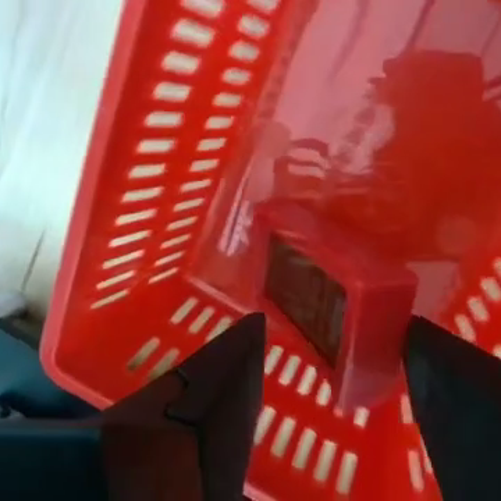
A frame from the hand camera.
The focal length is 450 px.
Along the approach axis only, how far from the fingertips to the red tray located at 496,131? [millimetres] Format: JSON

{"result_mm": 35}

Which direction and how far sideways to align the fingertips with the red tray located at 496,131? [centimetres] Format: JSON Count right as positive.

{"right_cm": 4.8}

